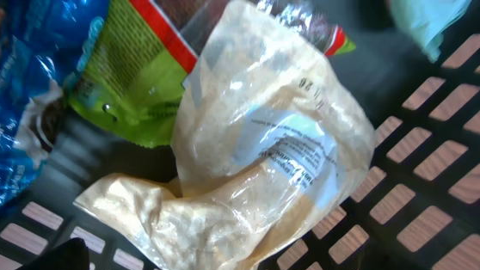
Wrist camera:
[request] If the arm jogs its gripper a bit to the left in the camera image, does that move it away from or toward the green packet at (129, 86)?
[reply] toward
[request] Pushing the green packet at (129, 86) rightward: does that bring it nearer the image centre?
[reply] yes
